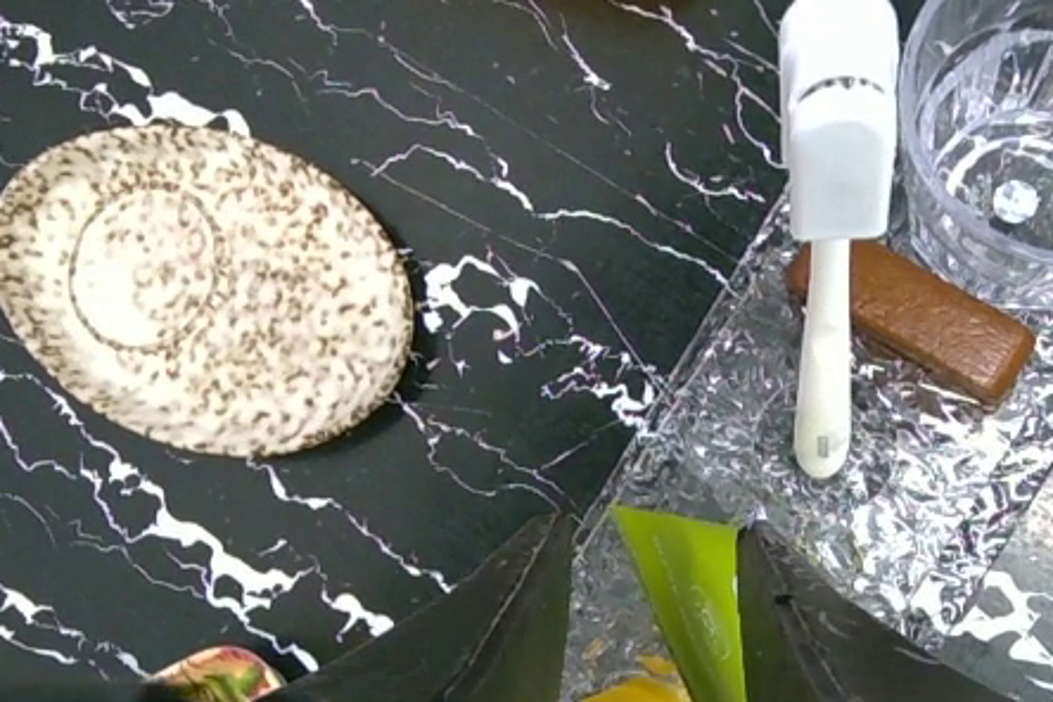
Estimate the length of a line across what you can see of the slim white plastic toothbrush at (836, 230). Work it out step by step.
Actual size ≈ 1.3 cm
Edge pixels: (793, 230), (885, 230)
Size in pixels = 885 - 793 = 92 px
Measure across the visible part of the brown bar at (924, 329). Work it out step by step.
Actual size ≈ 2.0 cm
Edge pixels: (908, 358), (950, 284)
Size in pixels = sqrt((950 - 908)^2 + (358 - 284)^2) = 85 px
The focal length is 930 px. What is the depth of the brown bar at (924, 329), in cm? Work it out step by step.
Depth = focal length * actual size / size in pixels = 930 * 2.0 / 85 = 21.9 cm
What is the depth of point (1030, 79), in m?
0.268
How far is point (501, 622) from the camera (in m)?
0.098
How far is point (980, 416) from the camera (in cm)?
23.1
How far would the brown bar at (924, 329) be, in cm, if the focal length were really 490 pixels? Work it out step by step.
Depth = focal length * actual size / size in pixels = 490 * 2.0 / 85 = 11.5 cm
